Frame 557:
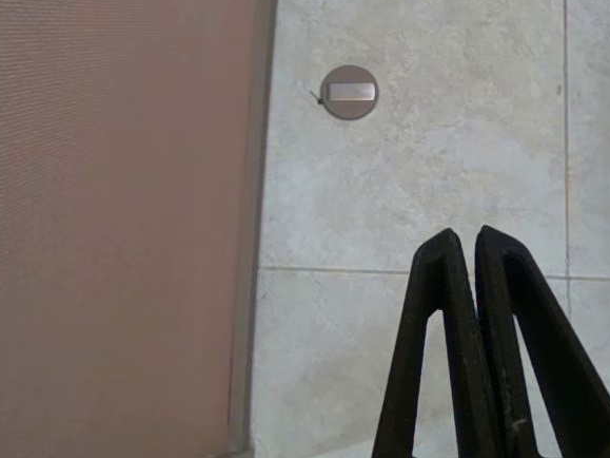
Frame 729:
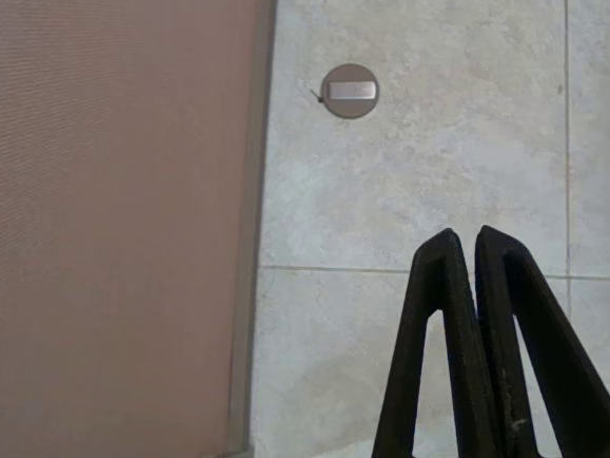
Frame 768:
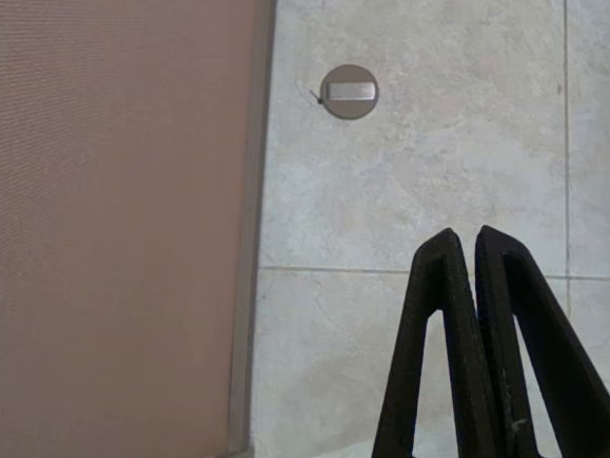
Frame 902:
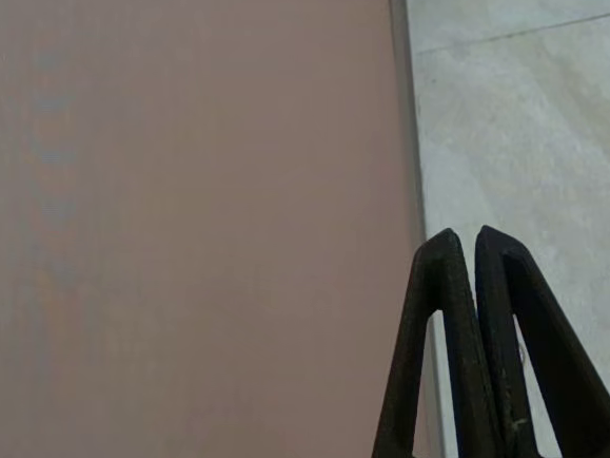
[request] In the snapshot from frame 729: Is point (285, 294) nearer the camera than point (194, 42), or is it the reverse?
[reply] Point (194, 42) is the nearer one.
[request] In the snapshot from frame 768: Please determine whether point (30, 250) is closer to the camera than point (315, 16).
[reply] Yes
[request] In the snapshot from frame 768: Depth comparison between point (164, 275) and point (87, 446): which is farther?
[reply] Point (164, 275) sits farther back.
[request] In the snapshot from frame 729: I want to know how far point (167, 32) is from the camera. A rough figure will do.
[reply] Roughly 47 cm.
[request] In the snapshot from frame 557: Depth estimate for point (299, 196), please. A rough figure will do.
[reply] Looks like 71 cm.
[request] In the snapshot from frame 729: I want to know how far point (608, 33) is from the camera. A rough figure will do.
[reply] Its depth is about 72 cm.
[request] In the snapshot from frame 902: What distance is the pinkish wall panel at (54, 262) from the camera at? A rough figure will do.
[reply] Its depth is about 30 cm.
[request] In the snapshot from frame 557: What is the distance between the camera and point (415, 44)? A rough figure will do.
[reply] Its depth is about 74 cm.
